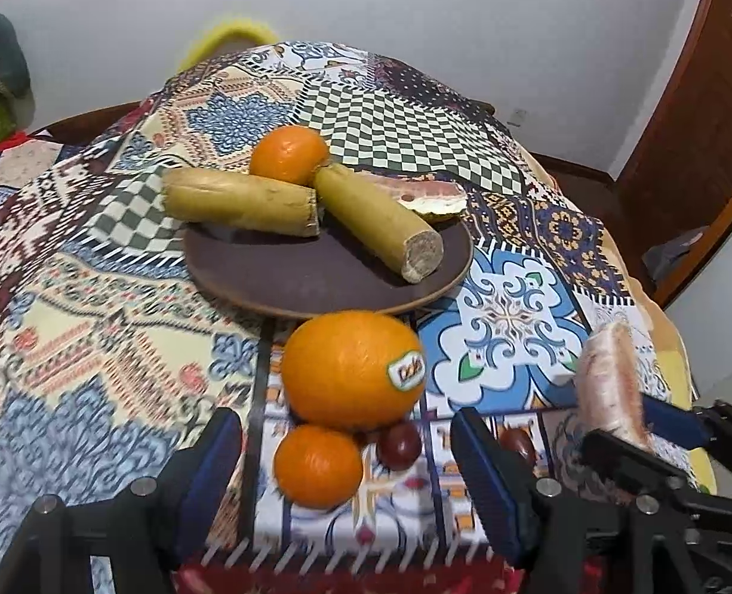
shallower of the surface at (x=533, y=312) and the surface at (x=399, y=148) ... the surface at (x=533, y=312)
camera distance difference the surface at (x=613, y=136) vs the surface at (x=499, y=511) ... 1576 mm
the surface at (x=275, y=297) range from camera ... 191 mm
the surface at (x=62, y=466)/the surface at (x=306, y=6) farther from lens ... the surface at (x=306, y=6)
